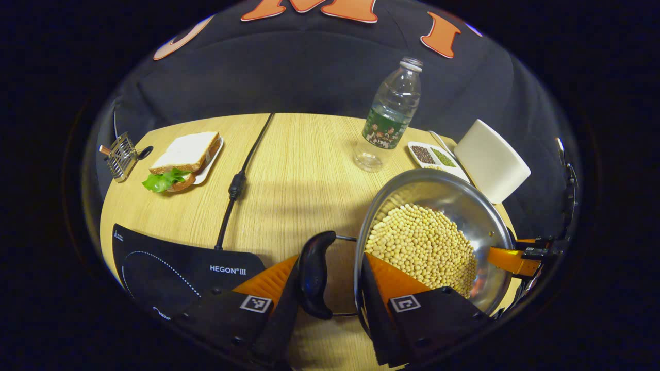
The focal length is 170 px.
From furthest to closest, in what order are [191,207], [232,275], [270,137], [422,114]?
[422,114], [270,137], [191,207], [232,275]

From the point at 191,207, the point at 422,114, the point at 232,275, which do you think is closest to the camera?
the point at 232,275

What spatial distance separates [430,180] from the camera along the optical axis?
0.595ft

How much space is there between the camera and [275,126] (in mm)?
310

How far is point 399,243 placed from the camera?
176mm

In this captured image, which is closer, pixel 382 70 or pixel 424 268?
pixel 424 268

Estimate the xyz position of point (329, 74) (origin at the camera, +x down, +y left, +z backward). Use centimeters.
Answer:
(-32.4, 0.1, -32.1)

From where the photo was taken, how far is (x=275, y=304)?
0.062 metres

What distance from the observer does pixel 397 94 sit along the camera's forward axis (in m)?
0.166

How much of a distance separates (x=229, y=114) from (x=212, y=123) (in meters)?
0.083

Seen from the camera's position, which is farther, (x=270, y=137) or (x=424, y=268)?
(x=270, y=137)

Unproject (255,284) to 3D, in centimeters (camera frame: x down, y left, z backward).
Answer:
(7.2, 4.8, -8.1)

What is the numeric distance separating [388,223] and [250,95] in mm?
450

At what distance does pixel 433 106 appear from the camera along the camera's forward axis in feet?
1.334

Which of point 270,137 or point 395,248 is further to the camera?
point 270,137

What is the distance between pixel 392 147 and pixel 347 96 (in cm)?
26.7

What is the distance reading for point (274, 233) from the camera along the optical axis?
0.528 ft

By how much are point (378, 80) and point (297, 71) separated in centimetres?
21.3

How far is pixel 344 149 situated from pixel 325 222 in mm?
165

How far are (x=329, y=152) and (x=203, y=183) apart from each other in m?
0.210

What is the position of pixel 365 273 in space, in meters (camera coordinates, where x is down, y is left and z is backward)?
(0.073, -0.027, -0.104)

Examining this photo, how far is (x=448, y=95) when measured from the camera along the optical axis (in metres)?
0.346

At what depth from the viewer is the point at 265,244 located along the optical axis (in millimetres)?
150
